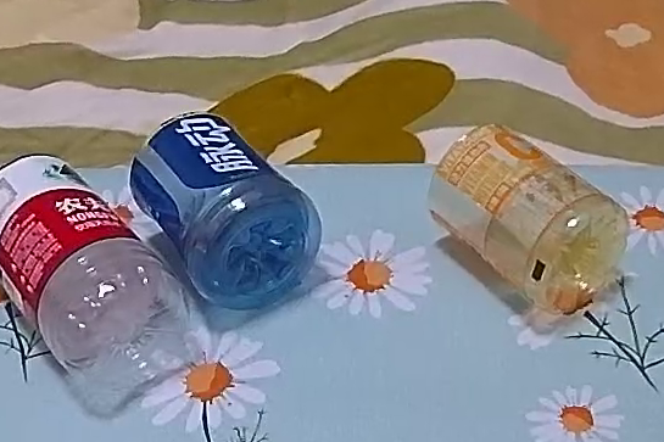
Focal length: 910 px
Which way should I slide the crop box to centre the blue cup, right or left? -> left
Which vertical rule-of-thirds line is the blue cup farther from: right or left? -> right
